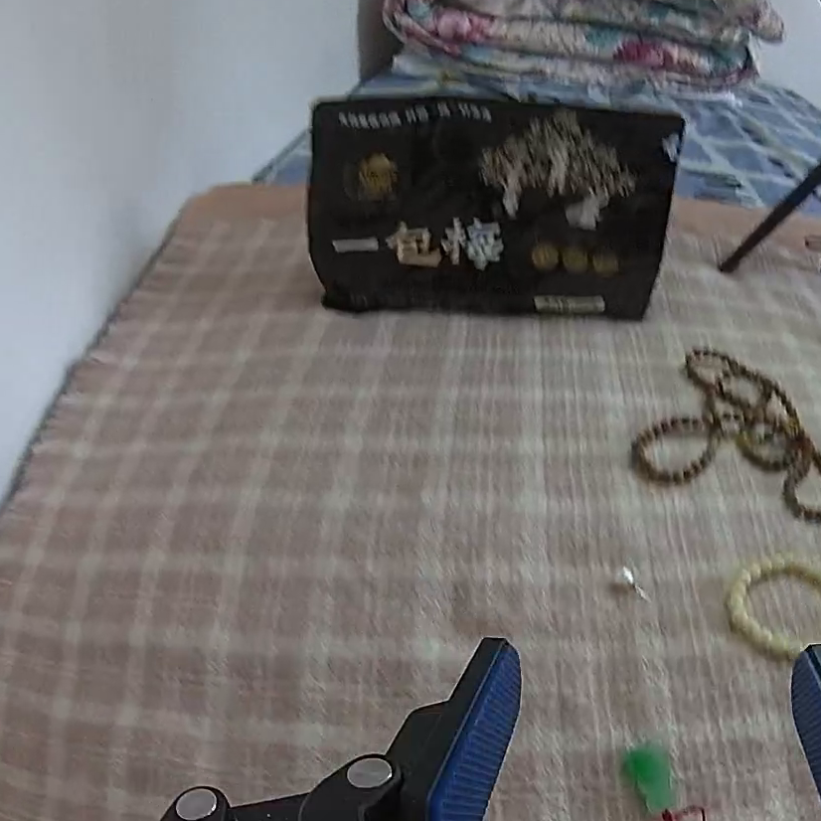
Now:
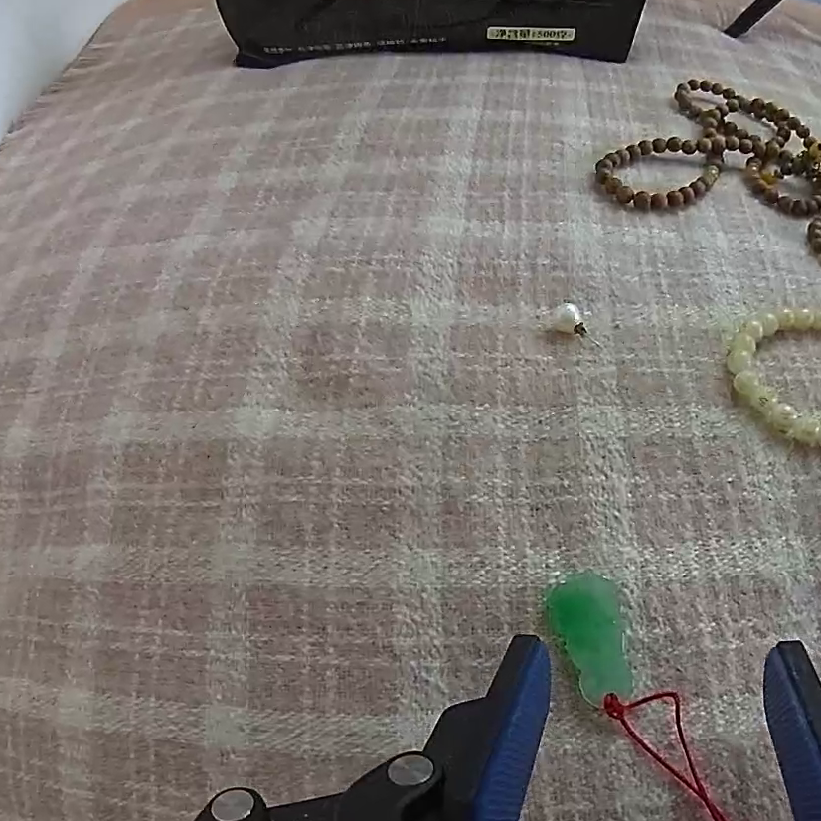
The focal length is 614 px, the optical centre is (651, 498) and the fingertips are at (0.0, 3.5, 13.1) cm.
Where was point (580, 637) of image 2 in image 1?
[645, 777]
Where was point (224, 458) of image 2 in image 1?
[410, 675]
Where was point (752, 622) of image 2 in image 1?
[746, 766]
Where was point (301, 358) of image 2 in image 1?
[450, 605]
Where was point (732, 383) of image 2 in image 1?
[730, 617]
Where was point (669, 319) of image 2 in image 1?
[688, 572]
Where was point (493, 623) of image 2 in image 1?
[594, 771]
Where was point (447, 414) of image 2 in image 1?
[555, 647]
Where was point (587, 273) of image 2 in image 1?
[633, 540]
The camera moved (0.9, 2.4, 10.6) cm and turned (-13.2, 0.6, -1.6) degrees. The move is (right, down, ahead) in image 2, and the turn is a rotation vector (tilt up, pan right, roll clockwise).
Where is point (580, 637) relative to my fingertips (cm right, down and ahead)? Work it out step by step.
Same point in image 1: (645, 777)
Lens distortion: large, but it has little effect on this depth
With the camera's turn undone = (645, 777) rotated by (13.2, -0.6, 1.6) degrees = (634, 620)
Disparity in x = 634 - 580 = 54 px
Pixels from centre = 634 - 651 = -17 px
Depth = (focal length × move right - pixels from centre × move ahead) / disparity = (614 × 0.9 - (-17) × 10.6) / 54 = (552.6 - (-180.2)) / 54 = 732.8 / 54 = 13.6 cm
Right of the camera = (x - centre x) × depth / focal length = (580 - 651) × 13.6 / 614 = -1.6 cm
Down from the camera = (y - centre y) × depth / focal length = (637 - 498) × 13.6 / 614 = 3.1 cm
Offset = (right, down, depth) - fingertips = (-1.6, 3.1, 13.6) - (0.0, 3.5, 13.1) = (-1.6, -0.4, 0.5) cm
If I closed now, would that point be between the fingertips? maybe
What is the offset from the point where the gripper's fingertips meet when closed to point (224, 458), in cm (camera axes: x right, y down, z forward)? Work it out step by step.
Same point in image 1: (410, 675)
Lens distortion: too large to triangulate
Estimated depth ≈ 13.3 cm
Right of the camera ≈ -11.3 cm
Down from the camera ≈ -1.0 cm
Offset = (right, down, depth) - fingertips = (-11.3, -1.0, 13.3) - (0.0, 3.5, 13.1) = (-11.3, -4.5, 0.2) cm
If I closed now, would that point be between the fingertips? no
